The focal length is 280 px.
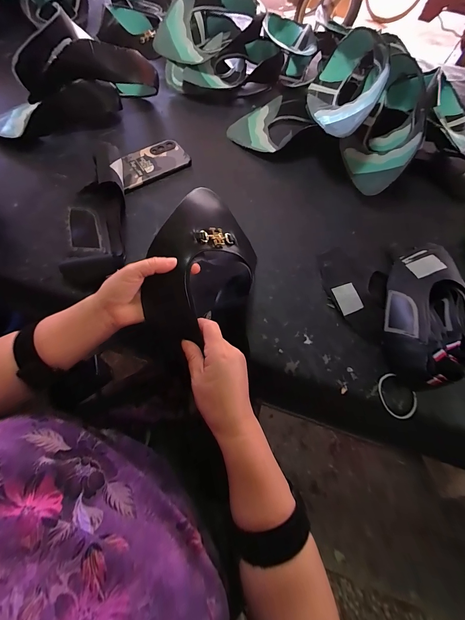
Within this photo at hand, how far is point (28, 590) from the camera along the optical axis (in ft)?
0.64

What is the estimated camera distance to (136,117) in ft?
1.76

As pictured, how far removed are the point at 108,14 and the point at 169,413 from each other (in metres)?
0.91

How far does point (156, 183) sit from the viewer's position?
18.92 inches

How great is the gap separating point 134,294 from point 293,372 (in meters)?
0.23

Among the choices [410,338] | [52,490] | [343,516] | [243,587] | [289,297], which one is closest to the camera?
[52,490]

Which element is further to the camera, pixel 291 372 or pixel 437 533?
pixel 437 533

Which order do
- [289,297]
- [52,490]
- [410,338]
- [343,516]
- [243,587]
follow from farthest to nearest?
[343,516] > [289,297] > [410,338] > [243,587] > [52,490]

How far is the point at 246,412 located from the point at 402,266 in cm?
34.6

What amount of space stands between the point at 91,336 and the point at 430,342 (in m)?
0.40

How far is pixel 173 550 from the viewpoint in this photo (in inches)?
10.05

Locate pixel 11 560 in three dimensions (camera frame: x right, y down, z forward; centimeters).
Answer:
(-13.1, 14.1, 20.0)

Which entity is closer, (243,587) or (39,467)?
(39,467)

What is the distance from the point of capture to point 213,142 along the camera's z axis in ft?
1.76

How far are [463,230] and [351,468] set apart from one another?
837mm

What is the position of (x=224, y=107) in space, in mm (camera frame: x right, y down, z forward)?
(-19, -484, 581)

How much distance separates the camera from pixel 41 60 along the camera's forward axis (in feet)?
1.39

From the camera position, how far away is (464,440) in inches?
16.16

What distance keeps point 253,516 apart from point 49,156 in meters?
0.61

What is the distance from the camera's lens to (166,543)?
0.26 m

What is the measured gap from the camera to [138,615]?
8.28 inches

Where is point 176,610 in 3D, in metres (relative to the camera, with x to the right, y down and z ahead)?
(-0.036, 0.182, 0.223)

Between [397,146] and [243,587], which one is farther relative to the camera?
[397,146]
